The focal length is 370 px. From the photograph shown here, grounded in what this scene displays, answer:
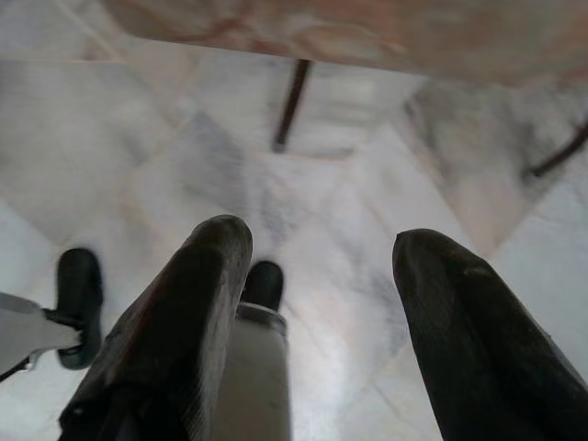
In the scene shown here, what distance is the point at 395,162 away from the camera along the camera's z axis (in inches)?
25.99

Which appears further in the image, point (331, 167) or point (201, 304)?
point (331, 167)

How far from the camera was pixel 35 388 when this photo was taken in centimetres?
60.4

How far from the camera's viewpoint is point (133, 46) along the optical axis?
62.2 cm

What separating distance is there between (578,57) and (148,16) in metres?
0.425

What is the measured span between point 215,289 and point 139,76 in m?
0.655

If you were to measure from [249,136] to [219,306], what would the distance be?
594 mm

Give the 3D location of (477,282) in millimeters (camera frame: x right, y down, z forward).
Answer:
(35, 13, 69)

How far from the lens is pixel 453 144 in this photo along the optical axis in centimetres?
66.8

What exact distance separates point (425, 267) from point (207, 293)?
4.7 cm

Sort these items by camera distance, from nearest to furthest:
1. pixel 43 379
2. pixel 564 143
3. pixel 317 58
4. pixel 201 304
pixel 201 304 → pixel 317 58 → pixel 43 379 → pixel 564 143

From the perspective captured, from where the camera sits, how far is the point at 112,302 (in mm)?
617

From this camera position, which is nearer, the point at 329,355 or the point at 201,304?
the point at 201,304

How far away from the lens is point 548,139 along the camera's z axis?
67.9 centimetres

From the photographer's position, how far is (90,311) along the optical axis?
604mm

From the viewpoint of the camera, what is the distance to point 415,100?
66.1cm

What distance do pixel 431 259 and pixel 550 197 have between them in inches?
29.74

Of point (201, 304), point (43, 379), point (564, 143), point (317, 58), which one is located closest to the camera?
point (201, 304)

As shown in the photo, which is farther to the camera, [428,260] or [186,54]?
[186,54]

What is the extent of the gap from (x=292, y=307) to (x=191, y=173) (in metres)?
0.290

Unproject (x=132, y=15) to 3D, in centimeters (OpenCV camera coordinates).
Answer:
(-14.6, -18.6, 34.3)

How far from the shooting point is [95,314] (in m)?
0.611

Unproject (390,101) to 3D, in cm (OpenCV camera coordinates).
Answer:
(17.8, -20.3, 65.7)
